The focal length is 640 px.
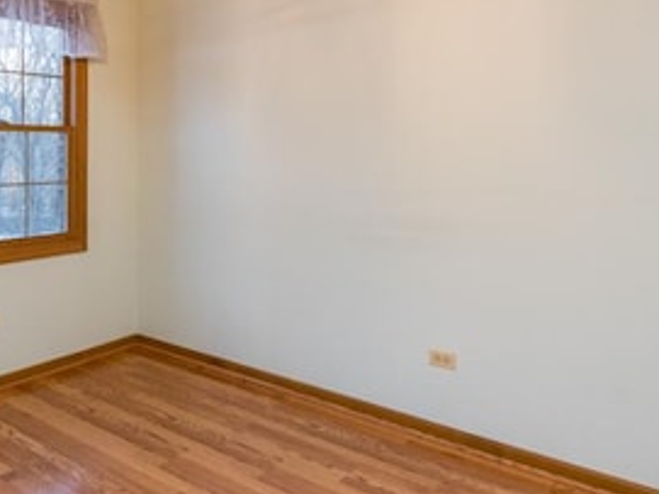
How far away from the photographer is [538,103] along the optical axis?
289cm

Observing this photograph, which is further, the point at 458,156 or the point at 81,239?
the point at 81,239

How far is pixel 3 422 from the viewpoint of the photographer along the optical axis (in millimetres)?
3083

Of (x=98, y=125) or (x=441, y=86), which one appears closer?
(x=441, y=86)

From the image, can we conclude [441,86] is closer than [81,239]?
Yes

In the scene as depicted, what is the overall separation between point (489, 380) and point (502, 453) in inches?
12.0

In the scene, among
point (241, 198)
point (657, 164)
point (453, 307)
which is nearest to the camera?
point (657, 164)

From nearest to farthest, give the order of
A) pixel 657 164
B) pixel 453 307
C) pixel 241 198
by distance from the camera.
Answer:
pixel 657 164, pixel 453 307, pixel 241 198

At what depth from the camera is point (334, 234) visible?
3.50m

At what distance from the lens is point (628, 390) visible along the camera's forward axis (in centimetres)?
290

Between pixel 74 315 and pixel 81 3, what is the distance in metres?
1.94

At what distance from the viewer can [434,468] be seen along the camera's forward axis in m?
3.08

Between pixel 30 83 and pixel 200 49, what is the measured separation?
1.06 m

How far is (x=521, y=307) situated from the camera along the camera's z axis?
306 centimetres

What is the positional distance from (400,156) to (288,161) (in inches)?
26.3

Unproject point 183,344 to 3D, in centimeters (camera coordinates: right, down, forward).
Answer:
(-96, 61, 416)

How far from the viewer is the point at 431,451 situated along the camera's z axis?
3.23m

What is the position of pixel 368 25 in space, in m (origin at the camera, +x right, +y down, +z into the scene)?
(0.19, -1.13, 3.22)

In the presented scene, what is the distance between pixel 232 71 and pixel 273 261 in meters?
1.15

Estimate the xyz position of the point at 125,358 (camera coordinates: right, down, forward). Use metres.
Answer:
(-1.33, 0.70, 4.10)

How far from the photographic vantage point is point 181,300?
4.13 metres

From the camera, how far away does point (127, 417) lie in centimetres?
327

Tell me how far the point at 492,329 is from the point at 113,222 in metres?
2.40
